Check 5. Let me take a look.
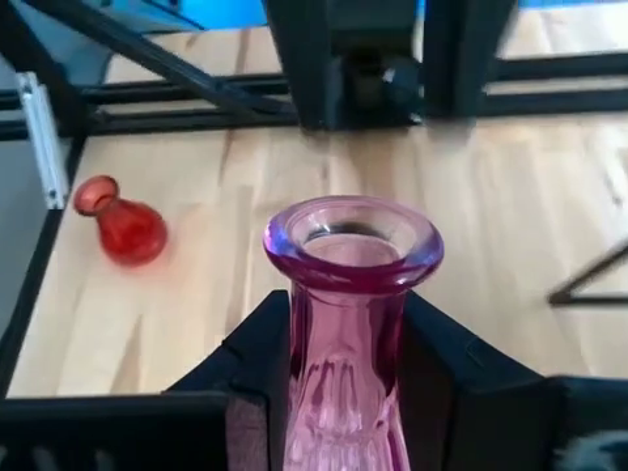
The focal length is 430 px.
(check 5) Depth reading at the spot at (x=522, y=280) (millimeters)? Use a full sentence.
From the lens, the spot at (x=522, y=280) is about 415 millimeters away.
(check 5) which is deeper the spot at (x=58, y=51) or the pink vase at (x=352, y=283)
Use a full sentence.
Between the pink vase at (x=352, y=283) and the spot at (x=58, y=51), the one that lies farther from the camera is the spot at (x=58, y=51).
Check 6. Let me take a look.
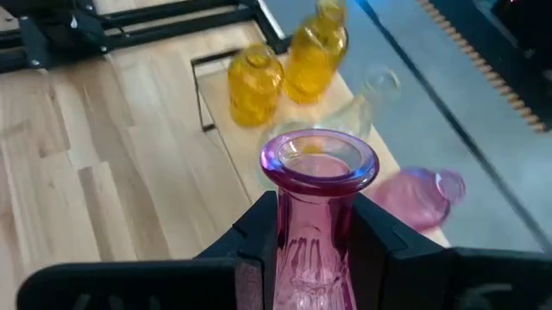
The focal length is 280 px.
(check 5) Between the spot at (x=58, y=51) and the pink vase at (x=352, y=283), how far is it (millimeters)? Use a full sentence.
The straight-line distance between the pink vase at (x=352, y=283) and the spot at (x=58, y=51) is 550 millimeters.
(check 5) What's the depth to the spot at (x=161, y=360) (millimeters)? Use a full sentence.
The depth of the spot at (x=161, y=360) is 405 millimeters.
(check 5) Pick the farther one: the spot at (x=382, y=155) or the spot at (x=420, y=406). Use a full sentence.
Depth comparison of the spot at (x=382, y=155) and the spot at (x=420, y=406): the farther is the spot at (x=382, y=155).
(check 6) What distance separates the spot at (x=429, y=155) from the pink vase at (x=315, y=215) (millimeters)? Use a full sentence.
distance from the spot at (x=429, y=155) to the pink vase at (x=315, y=215) is roughly 1722 millimeters
